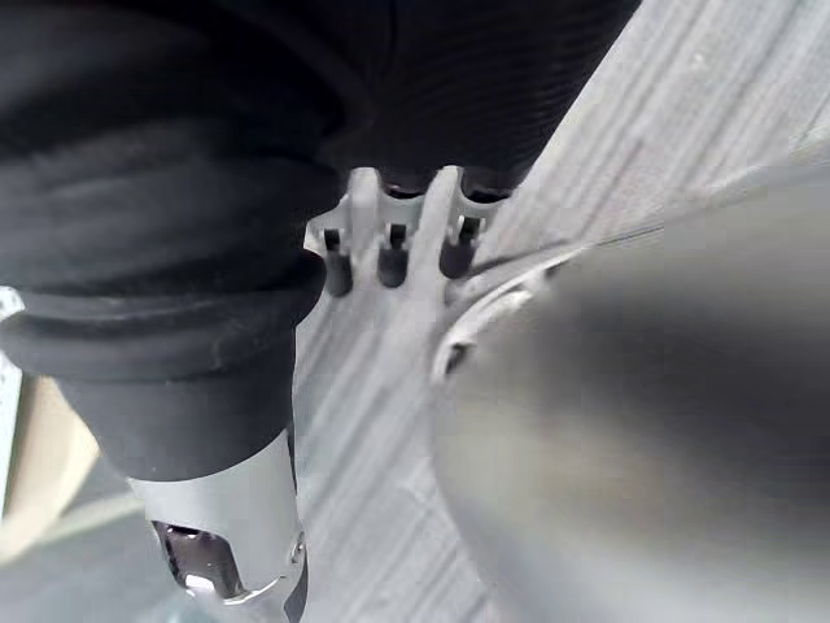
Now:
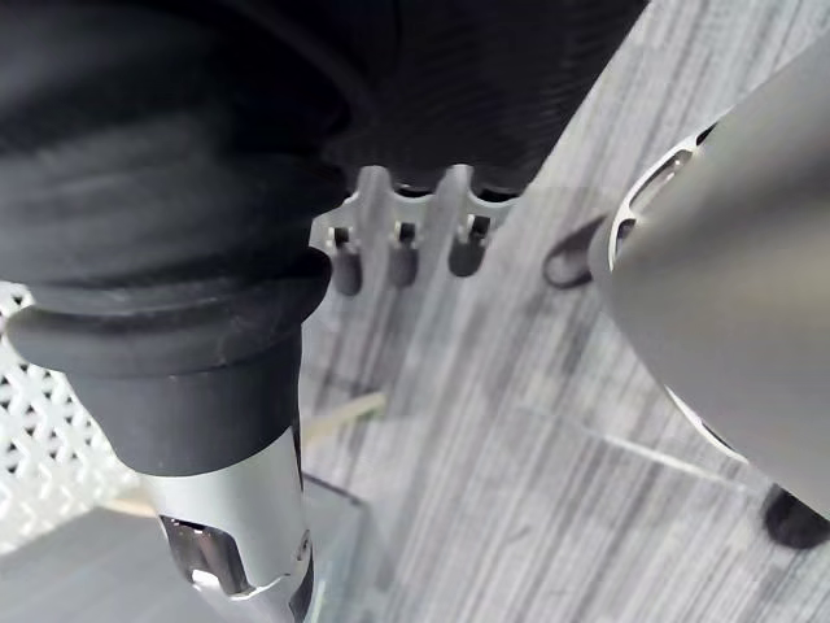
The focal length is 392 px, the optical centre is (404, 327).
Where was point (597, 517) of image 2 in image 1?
[445, 606]
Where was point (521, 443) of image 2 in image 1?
[396, 522]
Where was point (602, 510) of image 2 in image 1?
[450, 601]
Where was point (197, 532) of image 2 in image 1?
on the gripper
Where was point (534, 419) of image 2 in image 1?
[412, 503]
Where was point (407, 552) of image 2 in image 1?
hidden
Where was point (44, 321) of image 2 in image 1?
on the gripper
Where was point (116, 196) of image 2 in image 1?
on the gripper
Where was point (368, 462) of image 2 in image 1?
hidden
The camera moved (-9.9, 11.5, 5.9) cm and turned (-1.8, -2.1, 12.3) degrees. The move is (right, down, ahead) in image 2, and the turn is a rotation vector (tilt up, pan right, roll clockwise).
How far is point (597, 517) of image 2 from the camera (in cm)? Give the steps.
Match in image 1: (445, 606)
Lens distortion: small
Corrected for the turn = (445, 606) rotated by (1.8, 2.1, -12.3) degrees = (515, 574)
Parallax in x = 515 − 597 = -82 px
Pixels from centre = 515 − 404 = 111 px
Depth = (focal length × move right − pixels from centre × move ahead) ÷ parallax = (392 × (-9.9) − 111 × 5.9) ÷ (-82) = (-3880.8 − 654.9) ÷ (-82) = -4535.7 ÷ (-82) = 55.3 cm
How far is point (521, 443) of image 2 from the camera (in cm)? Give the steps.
Match in image 1: (396, 522)
Lens distortion: small
Corrected for the turn = (396, 522) rotated by (1.8, 2.1, -12.3) degrees = (450, 503)
Parallax in x = 450 − 521 = -71 px
Pixels from centre = 450 − 404 = 46 px
Depth = (focal length × move right − pixels from centre × move ahead) ÷ parallax = (392 × (-9.9) − 46 × 5.9) ÷ (-71) = (-3880.8 − 271.4) ÷ (-71) = -4152.2 ÷ (-71) = 58.5 cm
